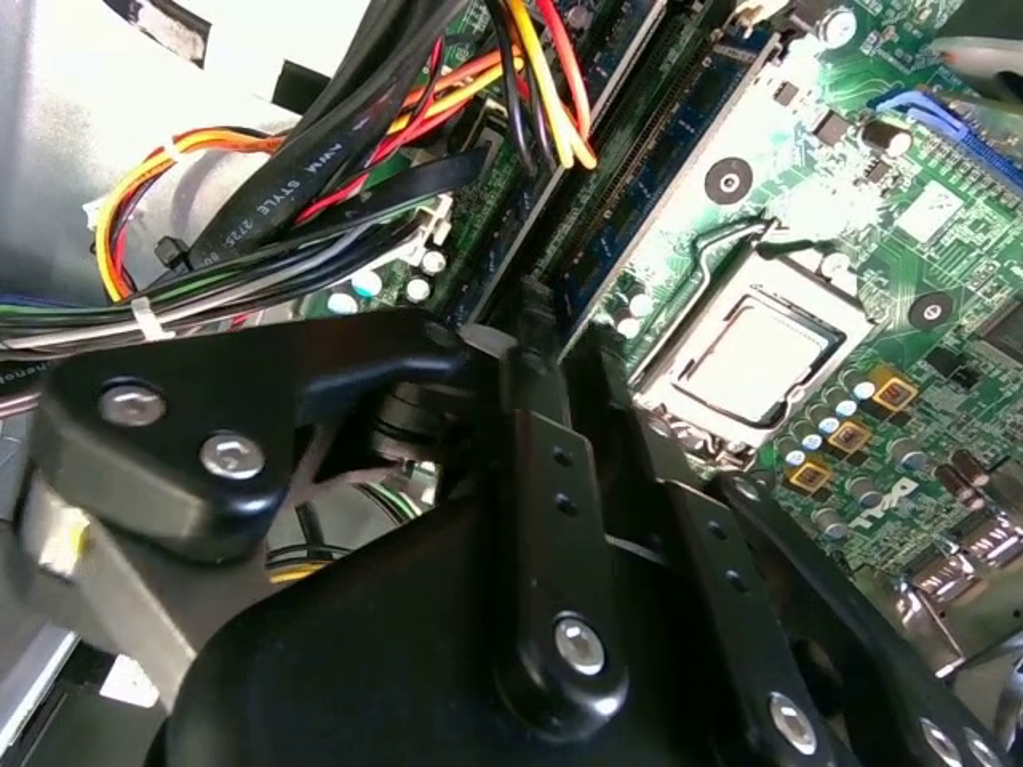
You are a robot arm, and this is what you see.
Let's figure out how wide the processor socket is. Measure in centimeters. Roughly is fine. -> 5 centimetres
depth from camera for the processor socket
Measure in centimeters. Roughly is fine. -> 18 centimetres
